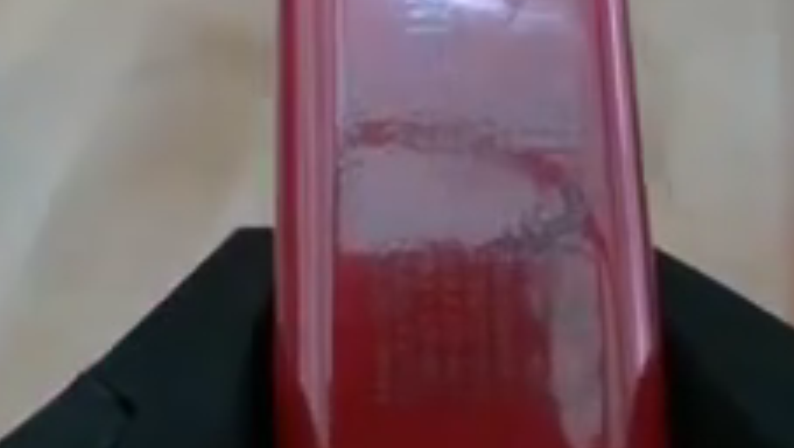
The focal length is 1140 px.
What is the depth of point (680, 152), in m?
0.409
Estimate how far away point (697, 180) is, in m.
0.402
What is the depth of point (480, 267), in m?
0.081
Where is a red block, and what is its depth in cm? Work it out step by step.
Position in the image: (452, 232)
Edges: (274, 246), (648, 246)
Span in pixels = 648 - 274 = 374 px
Real span: about 2.7 cm
Distance = focal length * real span / span in pixels = 1140 * 2.7 / 374 = 8.2 cm
